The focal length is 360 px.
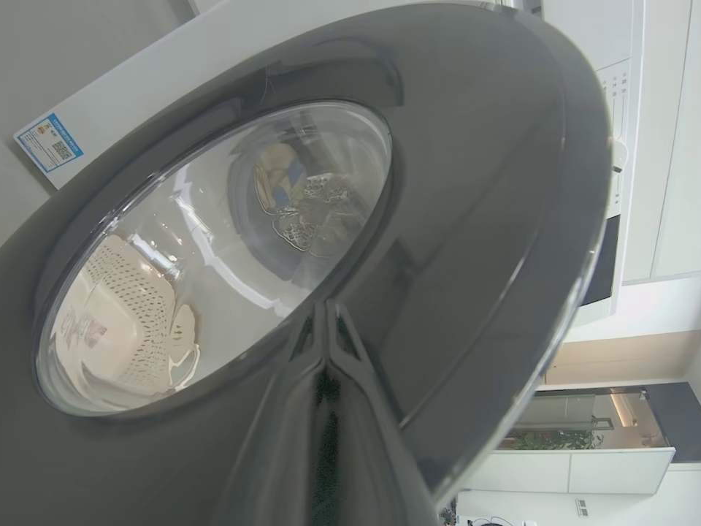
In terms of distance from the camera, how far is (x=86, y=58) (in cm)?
67.2

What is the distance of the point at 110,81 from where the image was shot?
44.2 centimetres

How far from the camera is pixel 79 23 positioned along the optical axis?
2.187ft

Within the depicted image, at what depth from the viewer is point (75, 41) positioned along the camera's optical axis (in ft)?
2.146

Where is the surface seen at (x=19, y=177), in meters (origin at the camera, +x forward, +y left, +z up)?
(0.531, 0.545, 0.140)

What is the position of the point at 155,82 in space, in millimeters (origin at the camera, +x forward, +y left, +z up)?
(435, 253, 235)

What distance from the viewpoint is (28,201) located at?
1.763 feet

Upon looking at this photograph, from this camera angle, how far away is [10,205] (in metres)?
0.513

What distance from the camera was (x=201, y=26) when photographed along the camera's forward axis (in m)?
0.409

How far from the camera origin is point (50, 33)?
60.6 centimetres

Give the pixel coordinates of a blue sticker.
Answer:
(49, 142)
